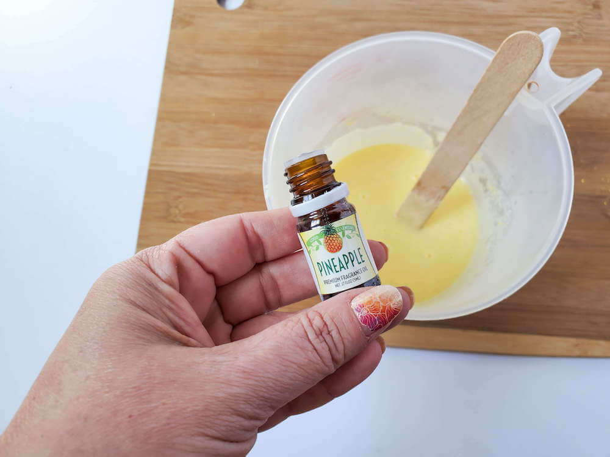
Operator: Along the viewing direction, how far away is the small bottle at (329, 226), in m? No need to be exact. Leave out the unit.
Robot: 0.21
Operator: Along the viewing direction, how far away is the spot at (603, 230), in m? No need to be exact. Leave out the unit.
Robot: 0.28
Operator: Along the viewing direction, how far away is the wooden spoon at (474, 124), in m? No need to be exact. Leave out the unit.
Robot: 0.25
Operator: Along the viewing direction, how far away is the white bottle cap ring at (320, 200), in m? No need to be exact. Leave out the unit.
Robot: 0.22
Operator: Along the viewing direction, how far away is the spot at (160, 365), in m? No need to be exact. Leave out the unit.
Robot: 0.20
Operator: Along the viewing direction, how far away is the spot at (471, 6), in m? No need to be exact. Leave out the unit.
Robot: 0.30
